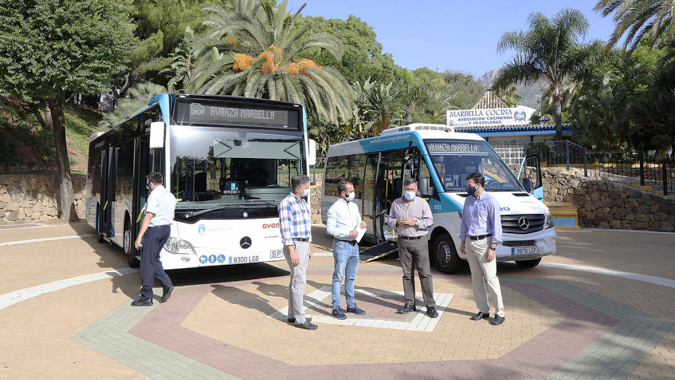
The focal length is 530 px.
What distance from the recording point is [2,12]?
1596 centimetres

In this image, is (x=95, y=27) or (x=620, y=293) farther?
(x=95, y=27)

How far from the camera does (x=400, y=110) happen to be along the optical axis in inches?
1346

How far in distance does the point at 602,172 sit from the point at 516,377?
56.0 ft

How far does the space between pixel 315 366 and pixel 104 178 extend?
9960 mm

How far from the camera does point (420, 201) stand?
22.2 ft

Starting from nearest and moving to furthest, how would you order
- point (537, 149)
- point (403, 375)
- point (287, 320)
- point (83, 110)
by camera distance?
1. point (403, 375)
2. point (287, 320)
3. point (537, 149)
4. point (83, 110)

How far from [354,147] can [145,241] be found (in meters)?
7.22

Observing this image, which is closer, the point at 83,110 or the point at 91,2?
the point at 91,2

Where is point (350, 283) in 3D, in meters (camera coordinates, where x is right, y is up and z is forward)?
(0.17, -1.21, 6.83)

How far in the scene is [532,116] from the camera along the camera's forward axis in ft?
157

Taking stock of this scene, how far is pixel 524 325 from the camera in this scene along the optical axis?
248 inches

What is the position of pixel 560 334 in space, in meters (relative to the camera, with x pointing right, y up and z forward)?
(2.50, -1.61, 5.95)

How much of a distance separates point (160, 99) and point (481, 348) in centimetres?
610

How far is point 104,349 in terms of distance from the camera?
562cm

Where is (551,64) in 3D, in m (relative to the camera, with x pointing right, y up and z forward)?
(11.16, 6.57, 27.72)

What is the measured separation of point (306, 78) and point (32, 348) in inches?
676

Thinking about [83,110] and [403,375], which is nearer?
[403,375]

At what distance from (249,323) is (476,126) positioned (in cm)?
2934

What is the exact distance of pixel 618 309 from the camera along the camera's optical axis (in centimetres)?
696

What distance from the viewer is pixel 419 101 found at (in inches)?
1783

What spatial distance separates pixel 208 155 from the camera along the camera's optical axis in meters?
8.34

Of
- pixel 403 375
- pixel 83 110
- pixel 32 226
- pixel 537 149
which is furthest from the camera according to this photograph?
pixel 83 110
